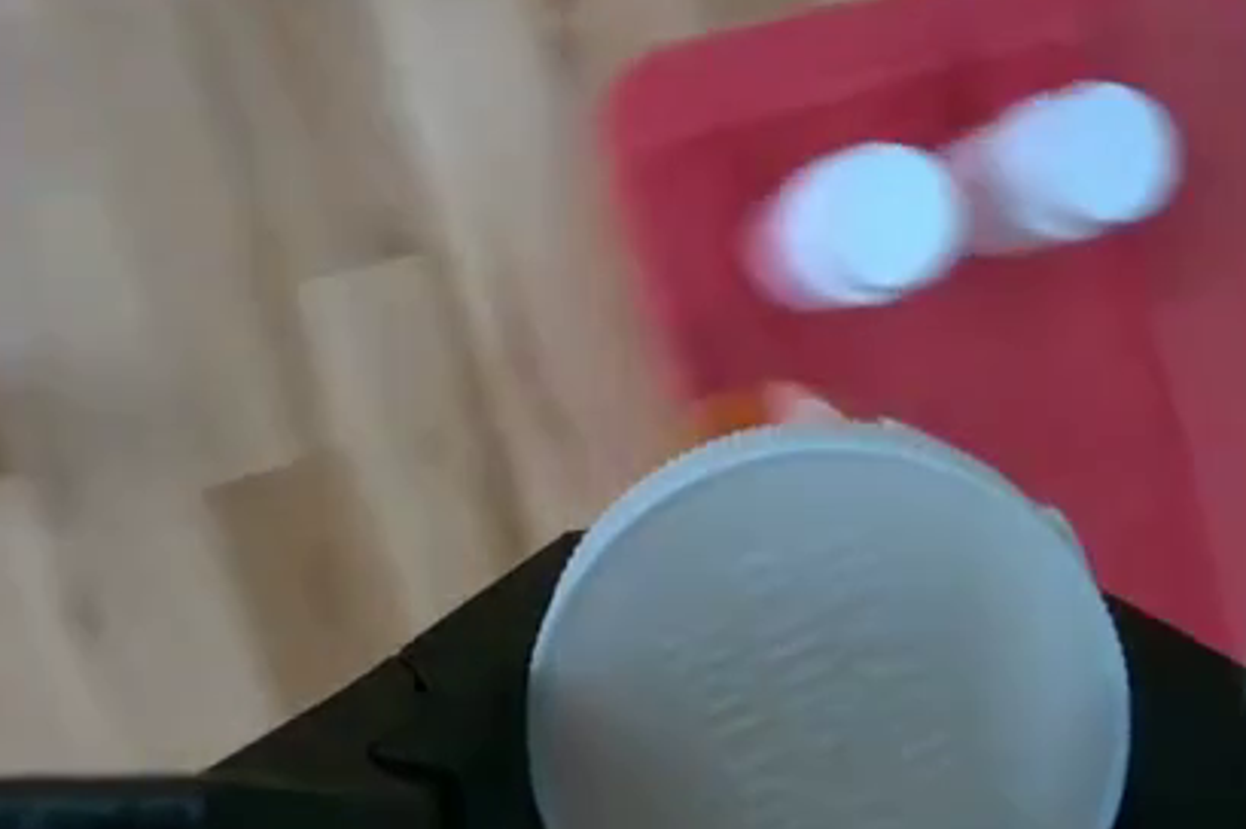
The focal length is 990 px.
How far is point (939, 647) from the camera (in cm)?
7.8
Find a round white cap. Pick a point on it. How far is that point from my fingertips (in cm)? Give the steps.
Where the fingertips would meet: pixel (806, 595), depth ≈ 11.0 cm
Round white cap: pixel (866, 214), depth ≈ 24.3 cm
Ahead = object depth − fingertip depth = 24.3 − 11.0 = 13.3 cm
Right of the fingertips ≈ 2.7 cm
Down from the fingertips ≈ -7.0 cm
Total distance = √(ahead² + right² + down²) = √(13.3² + 2.7² + (-7.0)²) = 15.3 cm
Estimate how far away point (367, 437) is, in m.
0.291
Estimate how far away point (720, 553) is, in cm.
7.9
